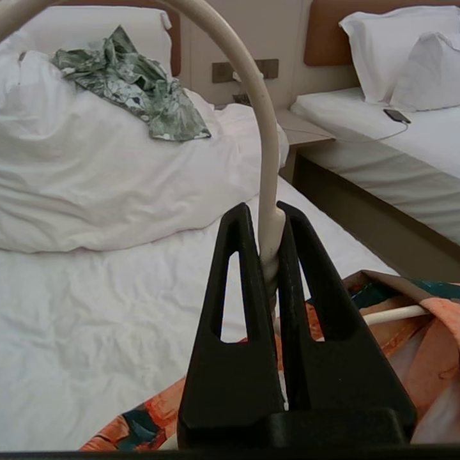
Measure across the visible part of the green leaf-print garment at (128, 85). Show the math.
Actual size: about 32.8 cm
Opposite edges: (87, 46), (185, 141)
Apparent size = sqrt((185 - 87)^2 + (141 - 46)^2) = 136 px
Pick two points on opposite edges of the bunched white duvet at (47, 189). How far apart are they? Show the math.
Actual size: about 38.2 cm
Opposite edges: (34, 252), (72, 83)
Apparent size = sqrt((72 - 34)^2 + (252 - 83)^2) = 173 px
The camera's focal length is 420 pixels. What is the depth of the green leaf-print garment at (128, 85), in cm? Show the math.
Depth = focal length * actual size / apparent size = 420 * 32.8 / 136 = 101.3 cm
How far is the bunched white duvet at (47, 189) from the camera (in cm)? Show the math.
Depth = focal length * actual size / apparent size = 420 * 38.2 / 173 = 92.7 cm
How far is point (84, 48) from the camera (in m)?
0.984
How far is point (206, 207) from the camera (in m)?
1.001
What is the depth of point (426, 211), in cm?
151.0
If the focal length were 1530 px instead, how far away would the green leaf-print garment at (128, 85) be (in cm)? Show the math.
Depth = focal length * actual size / apparent size = 1530 * 32.8 / 136 = 369.0 cm
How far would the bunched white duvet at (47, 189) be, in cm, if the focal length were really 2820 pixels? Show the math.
Depth = focal length * actual size / apparent size = 2820 * 38.2 / 173 = 622.7 cm
